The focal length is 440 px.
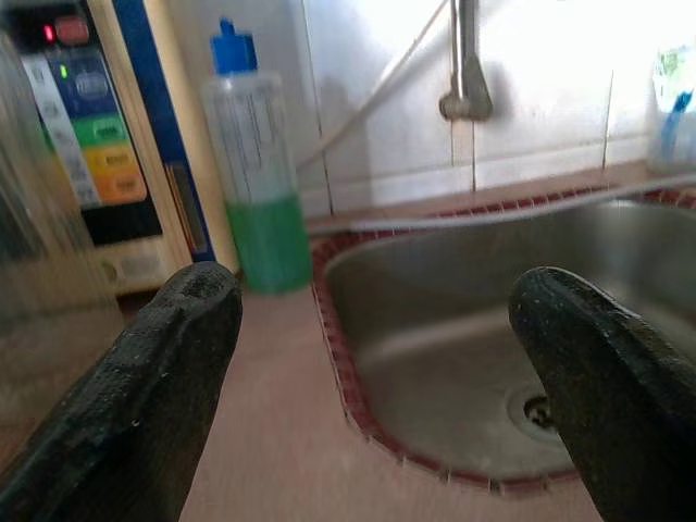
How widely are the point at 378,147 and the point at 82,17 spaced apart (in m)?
0.327

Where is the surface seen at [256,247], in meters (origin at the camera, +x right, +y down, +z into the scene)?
(-0.076, -0.012, 0.354)

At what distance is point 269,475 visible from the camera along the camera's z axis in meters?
0.208

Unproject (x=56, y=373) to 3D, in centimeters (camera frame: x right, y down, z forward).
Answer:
(-17.5, 6.6, 25.9)

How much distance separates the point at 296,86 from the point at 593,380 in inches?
18.80

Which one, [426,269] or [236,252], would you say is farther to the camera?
[426,269]

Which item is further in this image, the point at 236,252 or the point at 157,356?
the point at 236,252

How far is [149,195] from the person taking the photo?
1.066 feet

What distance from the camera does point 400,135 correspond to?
0.530 m

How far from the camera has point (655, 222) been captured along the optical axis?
0.488 metres

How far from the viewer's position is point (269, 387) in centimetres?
26.6

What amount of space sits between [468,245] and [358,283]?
0.449 feet

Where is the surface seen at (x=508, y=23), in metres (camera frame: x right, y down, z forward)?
(0.184, -0.279, 0.506)

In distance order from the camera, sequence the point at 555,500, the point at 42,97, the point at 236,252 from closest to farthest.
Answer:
the point at 555,500 < the point at 42,97 < the point at 236,252

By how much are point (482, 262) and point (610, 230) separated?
0.514ft

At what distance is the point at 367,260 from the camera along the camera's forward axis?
0.481 meters

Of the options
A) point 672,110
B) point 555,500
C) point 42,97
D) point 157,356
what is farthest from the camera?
point 672,110

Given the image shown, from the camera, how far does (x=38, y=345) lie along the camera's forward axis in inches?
9.94

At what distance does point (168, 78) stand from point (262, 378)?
0.695ft

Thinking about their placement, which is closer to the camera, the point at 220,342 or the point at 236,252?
the point at 220,342

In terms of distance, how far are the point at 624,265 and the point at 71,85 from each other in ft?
1.898

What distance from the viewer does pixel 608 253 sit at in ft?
1.723

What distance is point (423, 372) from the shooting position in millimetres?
499
